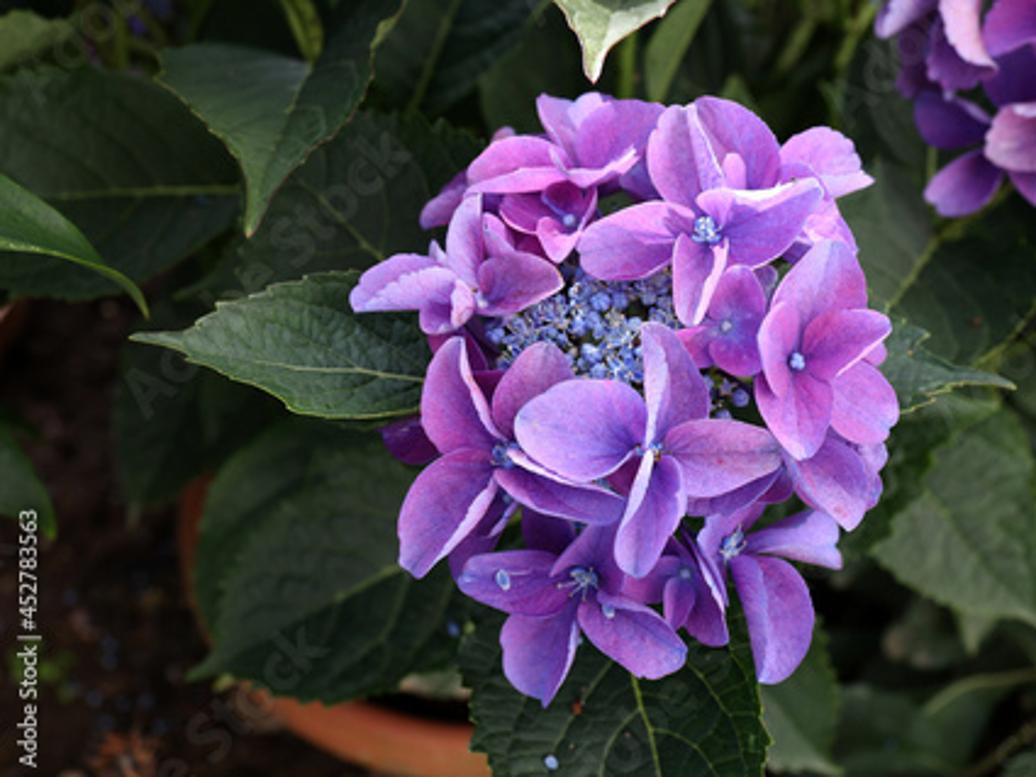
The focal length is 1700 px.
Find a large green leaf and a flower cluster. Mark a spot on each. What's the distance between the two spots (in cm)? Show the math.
Large green leaf: pixel (620, 719), depth ≈ 50.7 cm
Flower cluster: pixel (639, 383), depth ≈ 46.3 cm
Offset in the image plane ≈ 10.0 cm
Depth offset = 50.7 - 46.3 = 4.4 cm
Total distance = √(offset in the image plane² + depth offset²) = √(10.0² + 4.4²) = 10.9 cm
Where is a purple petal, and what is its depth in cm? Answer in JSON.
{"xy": [583, 427], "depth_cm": 43.4}
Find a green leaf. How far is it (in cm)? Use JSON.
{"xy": [313, 349], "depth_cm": 46.9}
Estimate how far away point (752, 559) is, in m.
0.463
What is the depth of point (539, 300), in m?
0.459
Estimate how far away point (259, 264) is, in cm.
55.4
